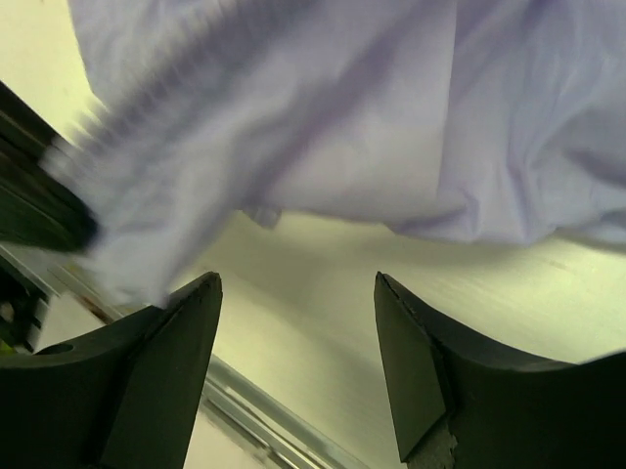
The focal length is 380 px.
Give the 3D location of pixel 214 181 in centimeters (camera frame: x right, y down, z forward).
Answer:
(-2.1, -1.2, 8.0)

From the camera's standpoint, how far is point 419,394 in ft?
0.29

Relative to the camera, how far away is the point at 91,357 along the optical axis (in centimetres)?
6.8

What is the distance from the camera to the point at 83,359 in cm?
6.6

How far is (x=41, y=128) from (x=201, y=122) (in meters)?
0.04

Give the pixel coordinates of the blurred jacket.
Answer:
(392,117)

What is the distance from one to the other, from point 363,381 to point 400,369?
133 mm

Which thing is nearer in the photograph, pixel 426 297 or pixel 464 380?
pixel 464 380

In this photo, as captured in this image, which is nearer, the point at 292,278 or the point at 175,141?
the point at 175,141

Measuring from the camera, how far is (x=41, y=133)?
0.08 m

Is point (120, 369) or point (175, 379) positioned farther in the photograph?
point (175, 379)

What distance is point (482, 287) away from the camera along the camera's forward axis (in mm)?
201

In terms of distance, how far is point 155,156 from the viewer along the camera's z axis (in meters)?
0.08

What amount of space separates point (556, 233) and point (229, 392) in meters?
0.23

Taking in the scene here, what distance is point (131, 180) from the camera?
0.265 ft

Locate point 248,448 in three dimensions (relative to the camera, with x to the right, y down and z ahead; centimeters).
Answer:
(-4.5, 14.6, 26.5)

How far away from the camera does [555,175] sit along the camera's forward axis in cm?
15.8

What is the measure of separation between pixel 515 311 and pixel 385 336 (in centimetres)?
10.3
